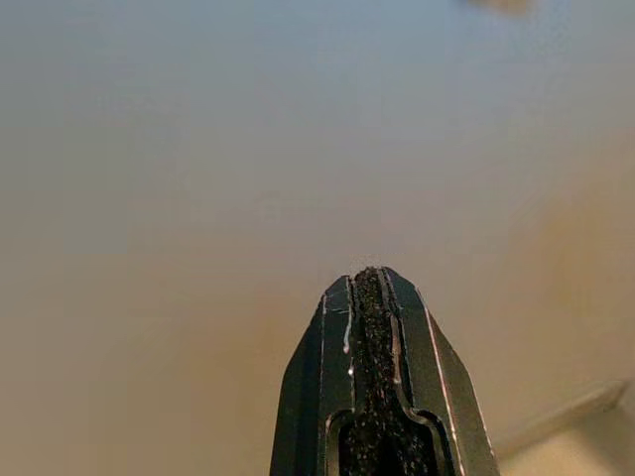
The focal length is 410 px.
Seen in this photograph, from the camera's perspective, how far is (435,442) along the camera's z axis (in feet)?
0.198

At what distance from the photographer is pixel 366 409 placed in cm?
6.6

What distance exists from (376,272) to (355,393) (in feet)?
0.105

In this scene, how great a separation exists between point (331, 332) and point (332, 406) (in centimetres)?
1.4

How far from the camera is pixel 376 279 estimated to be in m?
0.090

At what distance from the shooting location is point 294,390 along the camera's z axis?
70 millimetres

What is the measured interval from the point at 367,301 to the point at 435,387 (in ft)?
0.074

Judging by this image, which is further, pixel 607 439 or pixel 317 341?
pixel 607 439

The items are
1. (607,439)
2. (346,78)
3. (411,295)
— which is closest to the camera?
(411,295)

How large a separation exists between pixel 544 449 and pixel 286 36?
0.914 m

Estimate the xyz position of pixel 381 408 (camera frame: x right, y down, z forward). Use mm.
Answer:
(10, 28, 66)

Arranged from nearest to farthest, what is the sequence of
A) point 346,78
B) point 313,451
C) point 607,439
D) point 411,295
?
point 313,451 < point 411,295 < point 346,78 < point 607,439

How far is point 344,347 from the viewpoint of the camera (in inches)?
2.85

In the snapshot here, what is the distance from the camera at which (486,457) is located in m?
0.061

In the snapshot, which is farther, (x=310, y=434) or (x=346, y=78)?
(x=346, y=78)

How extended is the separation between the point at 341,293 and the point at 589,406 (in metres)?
0.988

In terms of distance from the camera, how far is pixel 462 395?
67mm

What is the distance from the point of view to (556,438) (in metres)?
0.798

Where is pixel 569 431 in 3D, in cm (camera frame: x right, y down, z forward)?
(50.3, 39.6, 80.4)

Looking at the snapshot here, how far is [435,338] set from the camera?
0.074m

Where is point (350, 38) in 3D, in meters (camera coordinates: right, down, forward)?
(0.016, -0.104, 0.210)
